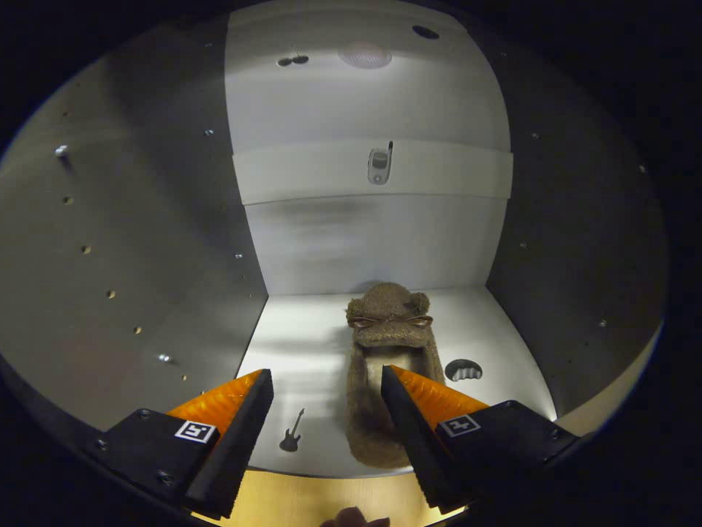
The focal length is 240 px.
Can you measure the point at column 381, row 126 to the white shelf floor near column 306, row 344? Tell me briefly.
Close to 11.6 inches.
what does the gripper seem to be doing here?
picking up or placing a fuzzy item
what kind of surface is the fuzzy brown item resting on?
a white shelf or box floor
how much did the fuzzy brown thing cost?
i can't tell its price from the photo.
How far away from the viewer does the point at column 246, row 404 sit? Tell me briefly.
Approximately 3.5 inches.
